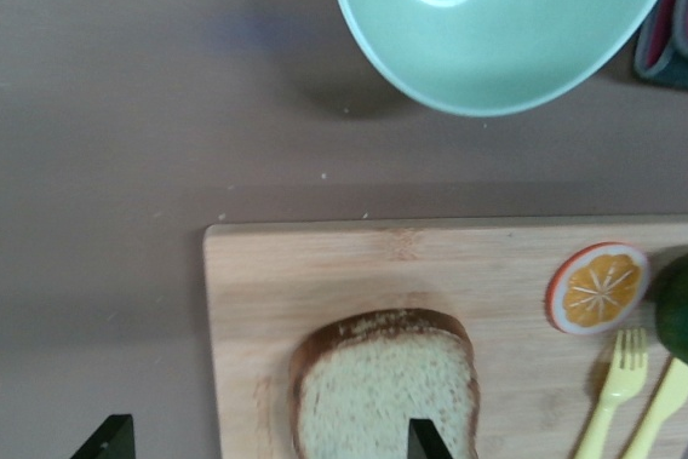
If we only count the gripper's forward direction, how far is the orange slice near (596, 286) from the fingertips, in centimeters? Approx. 9.5 centimeters.
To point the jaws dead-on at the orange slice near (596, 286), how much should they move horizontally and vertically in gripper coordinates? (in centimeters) 17.1 centimeters to the right / 3.4 centimeters up.
